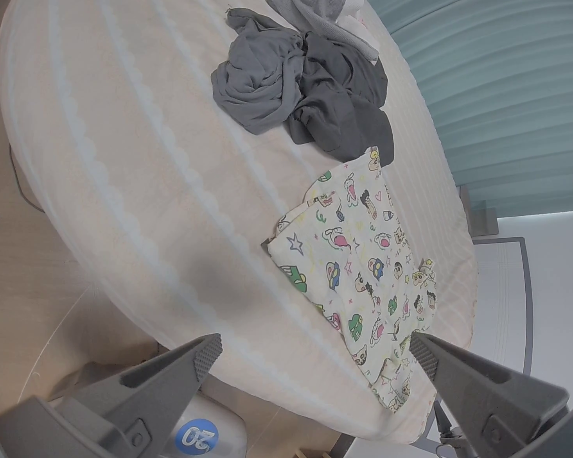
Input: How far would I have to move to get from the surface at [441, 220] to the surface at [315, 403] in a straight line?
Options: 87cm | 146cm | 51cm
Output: 87cm
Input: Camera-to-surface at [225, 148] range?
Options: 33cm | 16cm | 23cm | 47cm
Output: 23cm
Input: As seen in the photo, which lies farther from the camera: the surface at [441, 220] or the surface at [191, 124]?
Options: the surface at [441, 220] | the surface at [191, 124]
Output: the surface at [441, 220]
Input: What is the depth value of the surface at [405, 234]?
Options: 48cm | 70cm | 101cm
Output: 48cm
